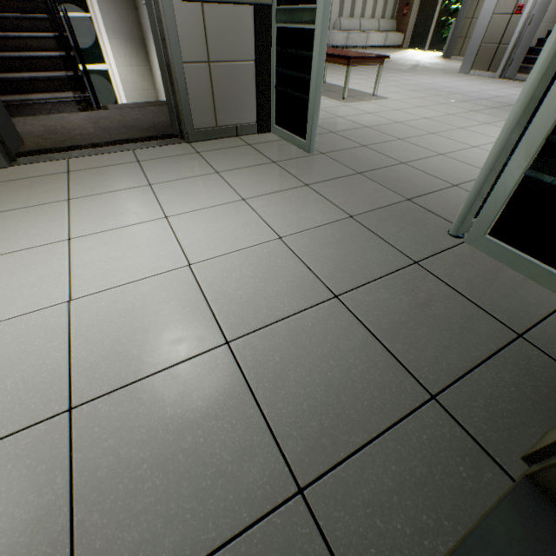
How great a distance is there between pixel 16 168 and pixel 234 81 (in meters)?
1.93

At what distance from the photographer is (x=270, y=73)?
2629 millimetres

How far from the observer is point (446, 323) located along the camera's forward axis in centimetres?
111

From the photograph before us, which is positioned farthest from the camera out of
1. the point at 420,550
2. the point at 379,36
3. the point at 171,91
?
the point at 379,36

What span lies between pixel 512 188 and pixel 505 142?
0.21m

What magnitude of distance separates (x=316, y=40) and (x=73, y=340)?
7.91ft

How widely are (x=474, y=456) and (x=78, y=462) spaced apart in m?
1.07

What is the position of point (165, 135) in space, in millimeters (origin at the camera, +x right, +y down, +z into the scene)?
(-1146, -1456, 2832)

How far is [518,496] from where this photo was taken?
2.23 feet

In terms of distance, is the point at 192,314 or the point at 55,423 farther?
the point at 192,314

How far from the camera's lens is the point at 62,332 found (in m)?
1.04

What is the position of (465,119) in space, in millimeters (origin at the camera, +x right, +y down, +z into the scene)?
(2420, -2050, 3594)

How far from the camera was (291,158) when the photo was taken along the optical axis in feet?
7.95

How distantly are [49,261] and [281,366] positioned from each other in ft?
4.07

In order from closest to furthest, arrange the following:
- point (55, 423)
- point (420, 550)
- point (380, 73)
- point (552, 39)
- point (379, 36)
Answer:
point (420, 550), point (55, 423), point (552, 39), point (380, 73), point (379, 36)

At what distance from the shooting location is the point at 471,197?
1409 mm

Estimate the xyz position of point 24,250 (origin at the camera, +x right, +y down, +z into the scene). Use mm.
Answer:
(-1270, -137, 1395)

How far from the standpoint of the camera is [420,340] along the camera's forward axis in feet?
3.43

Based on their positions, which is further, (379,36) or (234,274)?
(379,36)

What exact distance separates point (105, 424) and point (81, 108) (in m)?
4.10

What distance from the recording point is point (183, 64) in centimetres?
230

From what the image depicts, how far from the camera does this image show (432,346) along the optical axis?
1028 millimetres

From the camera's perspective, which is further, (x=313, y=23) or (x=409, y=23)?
(x=409, y=23)
